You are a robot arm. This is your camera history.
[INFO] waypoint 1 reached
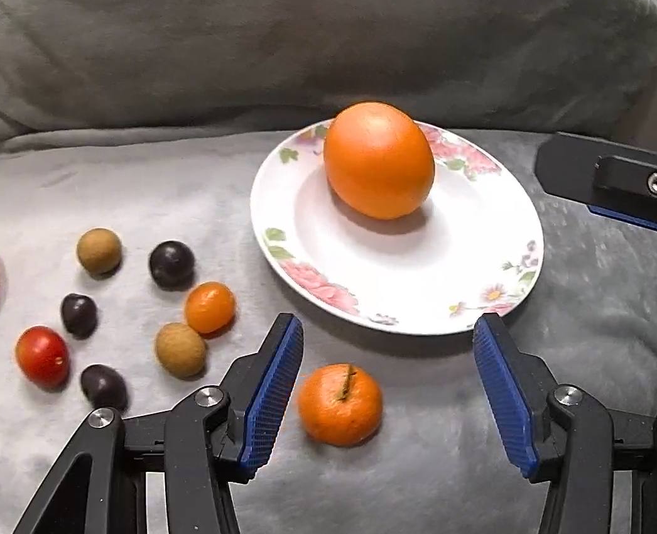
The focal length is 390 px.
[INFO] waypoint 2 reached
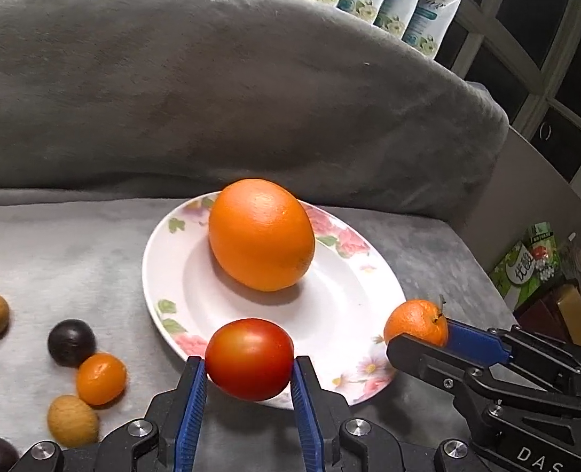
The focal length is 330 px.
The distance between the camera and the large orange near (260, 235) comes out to 19.0 centimeters.
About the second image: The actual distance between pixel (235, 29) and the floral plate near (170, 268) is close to 17.1 centimeters.
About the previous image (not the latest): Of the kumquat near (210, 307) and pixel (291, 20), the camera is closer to the kumquat near (210, 307).
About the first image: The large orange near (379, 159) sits 20.9 centimeters from the camera.
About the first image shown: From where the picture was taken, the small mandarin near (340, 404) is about 15.5 centimeters away.
